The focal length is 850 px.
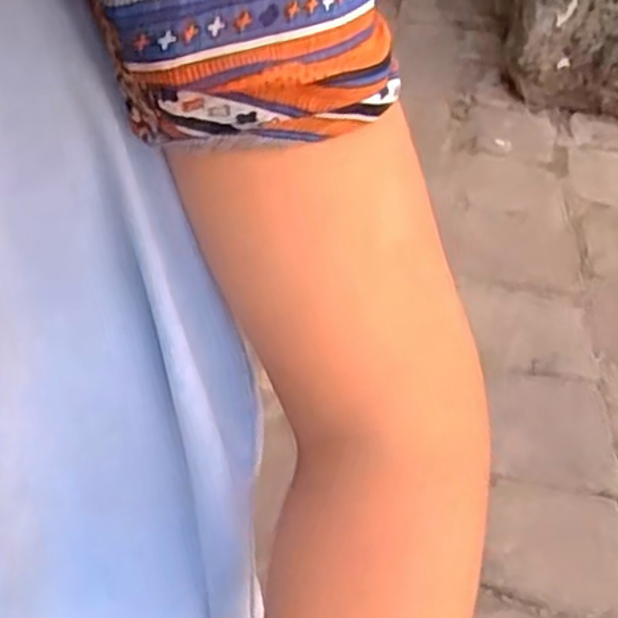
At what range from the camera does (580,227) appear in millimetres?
974

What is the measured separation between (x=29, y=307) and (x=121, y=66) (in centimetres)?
7.9

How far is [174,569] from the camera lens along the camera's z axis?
341 mm

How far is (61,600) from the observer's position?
333mm

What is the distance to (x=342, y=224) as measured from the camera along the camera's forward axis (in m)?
0.262

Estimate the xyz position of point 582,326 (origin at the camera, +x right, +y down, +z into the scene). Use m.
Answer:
(0.265, 0.017, 0.845)

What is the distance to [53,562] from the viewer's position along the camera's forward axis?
31.7 centimetres

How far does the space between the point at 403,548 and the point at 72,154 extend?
0.153 meters

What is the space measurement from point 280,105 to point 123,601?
221 mm

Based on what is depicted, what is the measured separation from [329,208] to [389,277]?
3.1cm

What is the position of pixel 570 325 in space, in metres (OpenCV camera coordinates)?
(0.254, 0.016, 0.846)

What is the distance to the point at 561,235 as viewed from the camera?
971mm

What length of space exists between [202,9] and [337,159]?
0.210 ft

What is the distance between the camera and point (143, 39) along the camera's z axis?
0.212 metres

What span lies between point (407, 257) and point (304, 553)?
0.343 feet

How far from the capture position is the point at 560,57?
1.078m

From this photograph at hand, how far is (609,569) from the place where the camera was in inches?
25.42

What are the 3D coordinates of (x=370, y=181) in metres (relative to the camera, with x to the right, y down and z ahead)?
(0.019, -0.040, 0.265)
